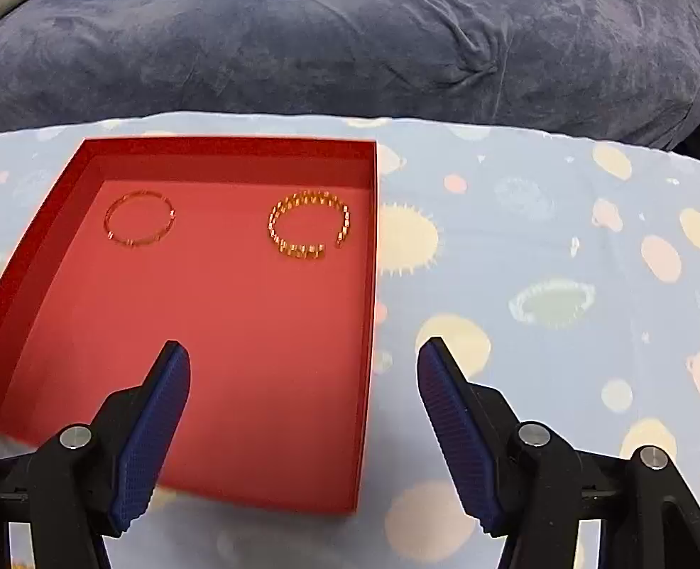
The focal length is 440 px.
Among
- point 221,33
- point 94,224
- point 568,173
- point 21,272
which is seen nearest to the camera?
point 21,272

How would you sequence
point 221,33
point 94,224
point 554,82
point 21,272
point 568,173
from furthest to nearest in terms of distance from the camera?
point 554,82 → point 221,33 → point 568,173 → point 94,224 → point 21,272

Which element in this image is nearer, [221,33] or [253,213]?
[253,213]

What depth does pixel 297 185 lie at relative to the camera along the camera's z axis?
335 millimetres

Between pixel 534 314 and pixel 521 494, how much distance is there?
9.09 inches

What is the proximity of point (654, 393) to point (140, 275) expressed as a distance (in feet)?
1.22

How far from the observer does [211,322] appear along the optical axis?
270 millimetres

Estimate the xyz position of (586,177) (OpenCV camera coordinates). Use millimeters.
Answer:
(222, -92, 357)

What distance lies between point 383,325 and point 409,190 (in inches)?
4.79

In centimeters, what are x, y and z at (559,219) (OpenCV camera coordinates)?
(17.2, -4.9, 32.8)

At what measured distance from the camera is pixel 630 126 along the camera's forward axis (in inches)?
31.13

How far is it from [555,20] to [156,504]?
936 mm

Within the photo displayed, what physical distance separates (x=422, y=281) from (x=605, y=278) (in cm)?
14.8

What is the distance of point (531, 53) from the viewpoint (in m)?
0.69

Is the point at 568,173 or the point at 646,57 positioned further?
the point at 646,57

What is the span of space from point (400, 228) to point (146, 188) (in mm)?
210

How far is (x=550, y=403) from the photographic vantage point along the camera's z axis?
0.25m

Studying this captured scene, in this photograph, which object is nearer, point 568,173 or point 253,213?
point 253,213

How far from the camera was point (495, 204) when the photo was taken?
33.4cm

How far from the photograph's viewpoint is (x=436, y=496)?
0.713ft

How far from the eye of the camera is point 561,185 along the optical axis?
34.9 centimetres

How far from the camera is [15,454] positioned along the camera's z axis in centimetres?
20.6

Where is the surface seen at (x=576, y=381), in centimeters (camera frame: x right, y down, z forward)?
(14.7, 6.5, 25.3)
